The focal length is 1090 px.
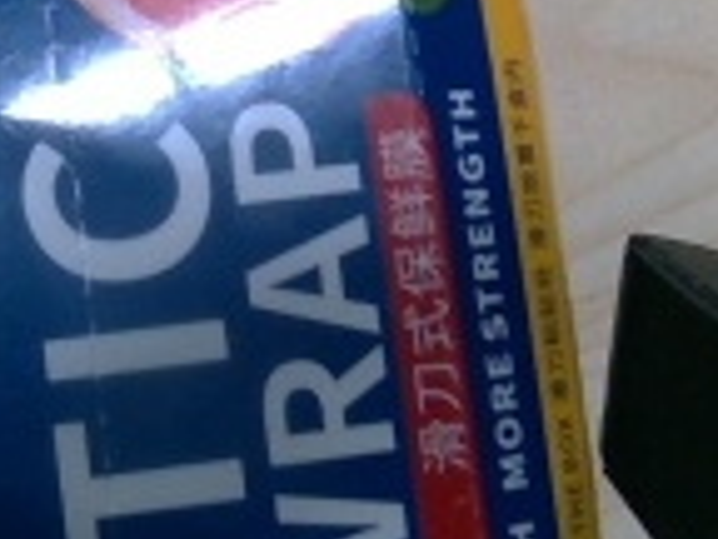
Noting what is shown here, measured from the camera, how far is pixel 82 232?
0.078m

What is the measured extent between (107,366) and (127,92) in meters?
0.021

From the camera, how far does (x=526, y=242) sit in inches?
3.45

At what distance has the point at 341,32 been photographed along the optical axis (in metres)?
0.085

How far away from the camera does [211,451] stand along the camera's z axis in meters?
0.079

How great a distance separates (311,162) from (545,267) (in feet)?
0.066

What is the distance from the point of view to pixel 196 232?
8.0 cm

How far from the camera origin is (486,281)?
0.282 ft

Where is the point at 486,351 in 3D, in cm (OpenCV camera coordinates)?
(0.9, 0.6, 8.6)

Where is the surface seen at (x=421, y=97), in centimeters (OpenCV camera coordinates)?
(0.4, -1.3, 8.6)

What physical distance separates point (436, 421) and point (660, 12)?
9.5 centimetres

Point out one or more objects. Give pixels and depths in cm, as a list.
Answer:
- plastic wrap box (226, 296): 8.0 cm

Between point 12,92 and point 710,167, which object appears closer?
point 12,92

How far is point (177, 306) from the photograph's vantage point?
79 millimetres

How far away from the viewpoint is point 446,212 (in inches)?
3.37
